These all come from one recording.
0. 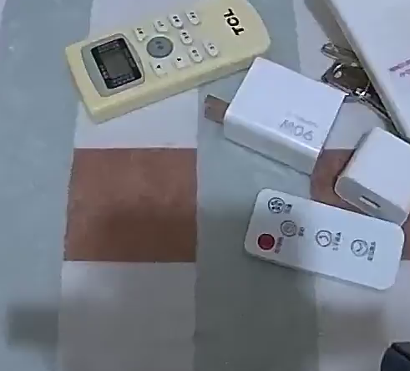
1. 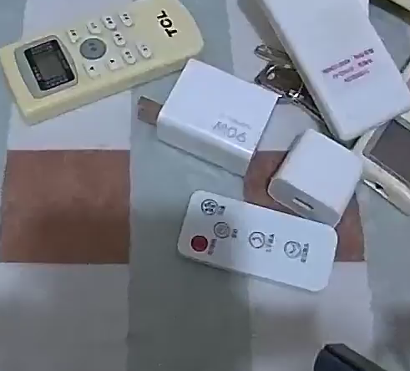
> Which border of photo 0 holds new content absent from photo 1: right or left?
Left.
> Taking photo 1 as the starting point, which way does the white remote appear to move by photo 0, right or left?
Right.
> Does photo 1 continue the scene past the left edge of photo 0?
No.
